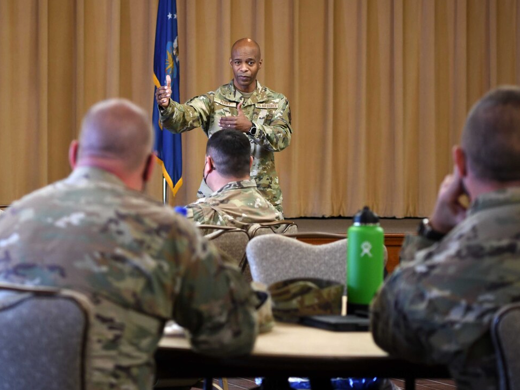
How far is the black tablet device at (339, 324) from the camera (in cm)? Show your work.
Edge pixels: (300, 322), (369, 324)
Real size ≈ 16.8 cm
Apparent size = √((369 - 300)² + (324 - 322)²) = 69 px
Focal length ≈ 1030 px
Distance from the camera = focal length × real size / apparent size = 1030 × 16.8 / 69 = 250.8 cm
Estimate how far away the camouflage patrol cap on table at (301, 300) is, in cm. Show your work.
Edge pixels: (271, 304), (344, 291)
Real size ≈ 18.7 cm
Apparent size = √((344 - 271)² + (304 - 291)²) = 74 px
Distance from the camera = focal length × real size / apparent size = 1030 × 18.7 / 74 = 260.3 cm
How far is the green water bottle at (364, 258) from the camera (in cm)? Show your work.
Edge pixels: (366, 206), (366, 309)
Real size ≈ 26.5 cm
Apparent size = 309 - 206 = 103 px
Distance from the camera = focal length × real size / apparent size = 1030 × 26.5 / 103 = 265.0 cm
